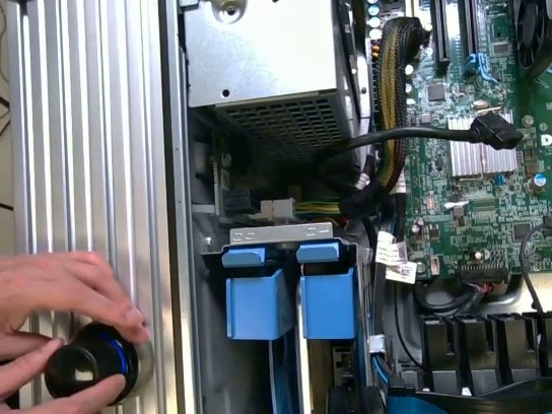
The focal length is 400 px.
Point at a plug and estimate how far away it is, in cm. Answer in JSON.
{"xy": [499, 134], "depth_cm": 21.2}
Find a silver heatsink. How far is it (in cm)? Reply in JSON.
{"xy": [472, 159], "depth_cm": 27.9}
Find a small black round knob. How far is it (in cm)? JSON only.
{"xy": [97, 354], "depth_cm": 30.3}
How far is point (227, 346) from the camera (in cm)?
18.9
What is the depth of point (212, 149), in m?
0.184
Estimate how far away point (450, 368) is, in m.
0.214
